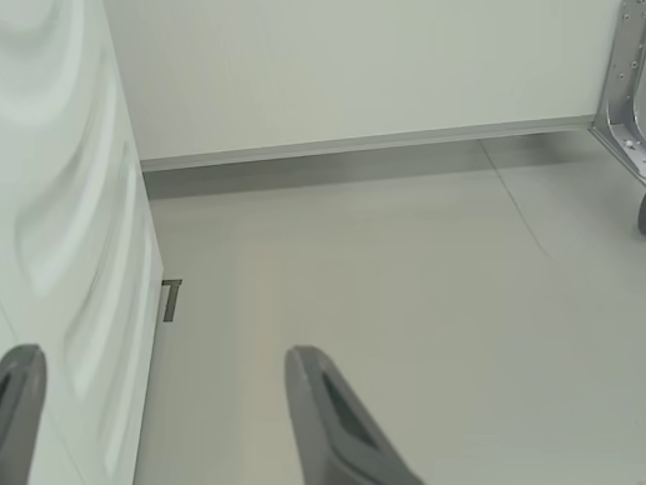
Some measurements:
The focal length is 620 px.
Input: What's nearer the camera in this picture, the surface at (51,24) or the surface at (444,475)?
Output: the surface at (51,24)
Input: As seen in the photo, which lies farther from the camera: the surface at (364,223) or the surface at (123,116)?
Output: the surface at (364,223)
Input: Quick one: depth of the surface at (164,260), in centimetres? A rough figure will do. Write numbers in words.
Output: eighty-two centimetres
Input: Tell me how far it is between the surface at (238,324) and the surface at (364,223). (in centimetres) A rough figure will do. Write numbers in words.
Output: twenty-five centimetres
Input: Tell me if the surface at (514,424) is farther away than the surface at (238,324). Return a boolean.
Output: false
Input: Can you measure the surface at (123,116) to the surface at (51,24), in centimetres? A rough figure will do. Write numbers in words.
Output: twenty-one centimetres
